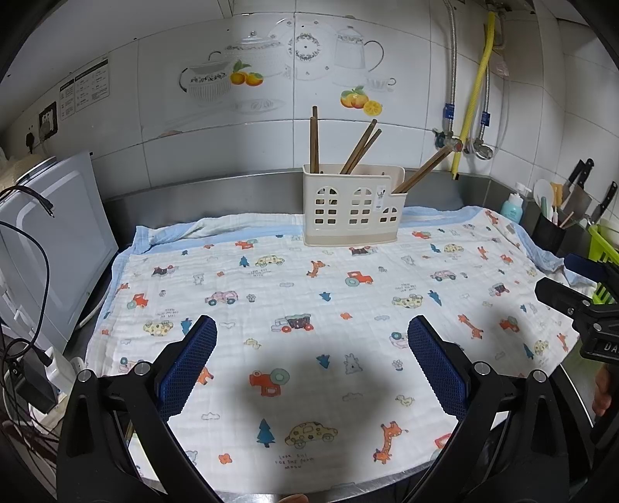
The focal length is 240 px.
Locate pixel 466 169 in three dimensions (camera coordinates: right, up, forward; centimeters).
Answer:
(46.8, 24.6, 58.3)

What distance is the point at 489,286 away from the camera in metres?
0.35

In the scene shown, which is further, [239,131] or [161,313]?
[239,131]

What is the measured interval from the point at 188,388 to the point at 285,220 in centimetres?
45.0

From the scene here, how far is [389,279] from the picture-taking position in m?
0.38

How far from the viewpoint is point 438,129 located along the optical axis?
0.50 metres

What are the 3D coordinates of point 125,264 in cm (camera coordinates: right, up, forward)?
(-38.6, -2.8, 38.1)

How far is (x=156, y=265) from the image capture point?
1.265ft

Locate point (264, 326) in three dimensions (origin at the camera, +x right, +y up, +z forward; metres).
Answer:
(-0.063, -0.100, 0.298)

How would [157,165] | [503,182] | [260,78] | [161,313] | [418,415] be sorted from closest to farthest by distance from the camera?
[418,415], [161,313], [260,78], [157,165], [503,182]

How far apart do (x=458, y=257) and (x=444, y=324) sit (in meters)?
0.20

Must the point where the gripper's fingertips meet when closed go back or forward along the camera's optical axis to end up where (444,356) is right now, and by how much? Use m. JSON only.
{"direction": "back", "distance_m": 0.057}

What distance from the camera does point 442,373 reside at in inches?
2.79

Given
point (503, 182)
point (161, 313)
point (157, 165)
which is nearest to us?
point (161, 313)

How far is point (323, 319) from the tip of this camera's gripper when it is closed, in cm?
18.9

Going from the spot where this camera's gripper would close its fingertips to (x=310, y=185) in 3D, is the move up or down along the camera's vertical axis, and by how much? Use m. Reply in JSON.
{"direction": "up", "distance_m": 0.140}

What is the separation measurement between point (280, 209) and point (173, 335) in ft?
1.11

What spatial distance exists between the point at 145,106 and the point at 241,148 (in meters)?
0.24

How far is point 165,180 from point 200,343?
482 mm

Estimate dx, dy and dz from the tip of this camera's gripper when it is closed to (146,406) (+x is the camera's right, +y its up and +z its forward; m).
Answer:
(-0.049, -0.012, -0.084)

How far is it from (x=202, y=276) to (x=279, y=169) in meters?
0.27

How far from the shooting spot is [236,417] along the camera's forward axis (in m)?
0.19

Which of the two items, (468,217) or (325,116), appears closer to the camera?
(325,116)

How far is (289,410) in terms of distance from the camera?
8.08 inches

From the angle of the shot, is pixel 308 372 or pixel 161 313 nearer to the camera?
pixel 308 372

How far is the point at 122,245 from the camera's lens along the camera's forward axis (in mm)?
445

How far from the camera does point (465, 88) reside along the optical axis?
1.414 feet
